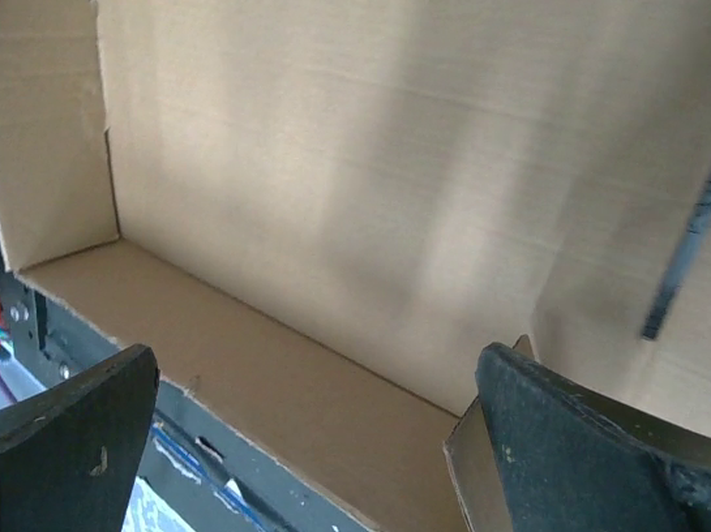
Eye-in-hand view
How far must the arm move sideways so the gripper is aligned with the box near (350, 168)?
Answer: Looks like 0.012 meters to the right.
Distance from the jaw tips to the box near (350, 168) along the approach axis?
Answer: It's 0.083 meters.
